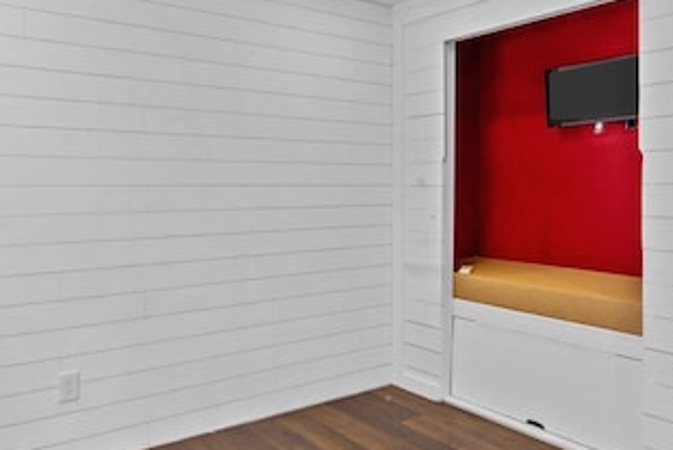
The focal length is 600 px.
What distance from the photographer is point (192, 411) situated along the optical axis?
3135mm

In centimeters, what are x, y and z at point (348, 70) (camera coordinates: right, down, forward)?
(6, -98, 376)

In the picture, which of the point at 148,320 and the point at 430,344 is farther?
the point at 430,344

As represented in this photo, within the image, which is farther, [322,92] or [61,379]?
[322,92]

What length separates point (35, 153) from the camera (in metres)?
2.56

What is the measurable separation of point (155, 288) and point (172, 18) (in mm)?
1391

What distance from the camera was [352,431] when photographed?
329 centimetres

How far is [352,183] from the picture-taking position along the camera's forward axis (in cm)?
382

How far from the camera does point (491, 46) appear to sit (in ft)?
13.6

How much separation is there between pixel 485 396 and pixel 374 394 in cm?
67

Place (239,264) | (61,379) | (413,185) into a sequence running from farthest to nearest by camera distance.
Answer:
(413,185) > (239,264) > (61,379)

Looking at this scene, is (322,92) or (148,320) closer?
(148,320)

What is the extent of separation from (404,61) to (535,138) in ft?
3.15

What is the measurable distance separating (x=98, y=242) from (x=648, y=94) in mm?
2598

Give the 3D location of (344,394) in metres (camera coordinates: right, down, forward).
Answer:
(0.02, 1.05, 3.82)

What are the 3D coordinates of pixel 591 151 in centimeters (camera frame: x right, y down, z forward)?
(147, -45, 368)

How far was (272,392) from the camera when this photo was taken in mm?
3473

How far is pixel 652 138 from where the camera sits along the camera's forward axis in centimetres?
277

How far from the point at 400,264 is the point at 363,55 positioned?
1.39 meters

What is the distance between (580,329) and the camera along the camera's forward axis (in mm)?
3179

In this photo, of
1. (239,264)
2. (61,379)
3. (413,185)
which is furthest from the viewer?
(413,185)

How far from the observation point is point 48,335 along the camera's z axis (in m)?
2.63

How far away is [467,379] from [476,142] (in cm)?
159
